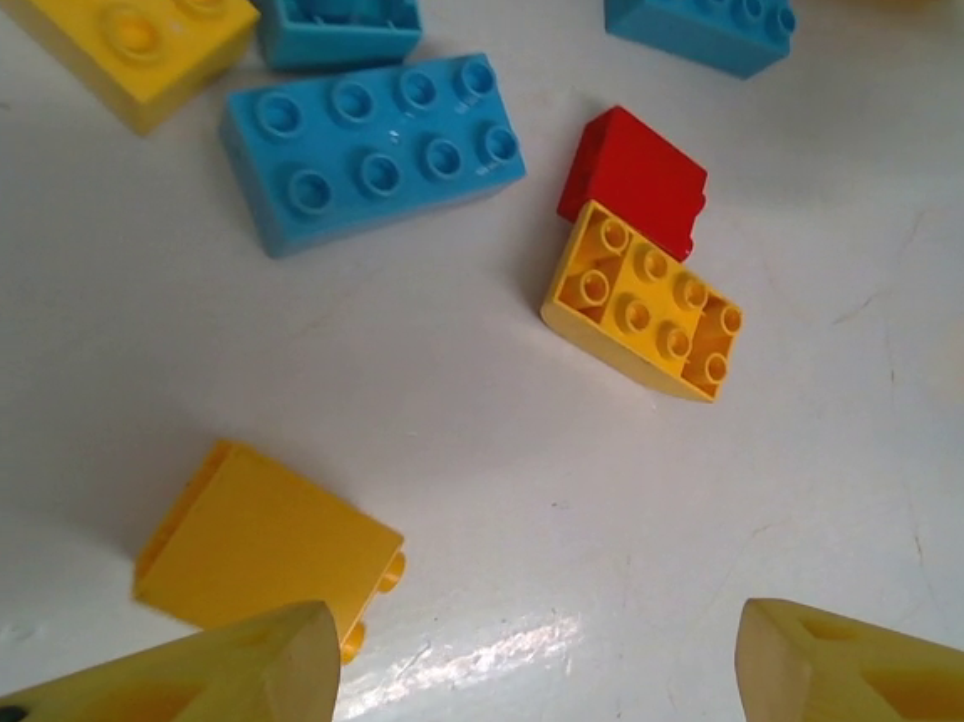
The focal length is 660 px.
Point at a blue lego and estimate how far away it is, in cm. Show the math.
Location: (735, 30)
Endpoints: (609, 33), (792, 33)
Apparent span = 792 − 609 = 183 px
Real span ≈ 6.1 cm
Depth = focal length × real span ÷ apparent span = 660 × 6.1 ÷ 183 = 22.0 cm
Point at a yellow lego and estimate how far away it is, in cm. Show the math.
Location: (622, 302)
Endpoints: (610, 364), (676, 261)
Apparent span = √((676 − 610)² + (364 − 261)²) = 122 px
Real span ≈ 3.5 cm
Depth = focal length × real span ÷ apparent span = 660 × 3.5 ÷ 122 = 18.9 cm
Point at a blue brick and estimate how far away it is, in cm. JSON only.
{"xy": [344, 154], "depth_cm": 14.2}
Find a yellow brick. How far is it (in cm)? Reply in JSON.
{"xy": [253, 540], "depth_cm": 12.0}
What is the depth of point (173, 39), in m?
0.126
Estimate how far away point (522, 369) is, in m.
0.186
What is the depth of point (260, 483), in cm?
12.0
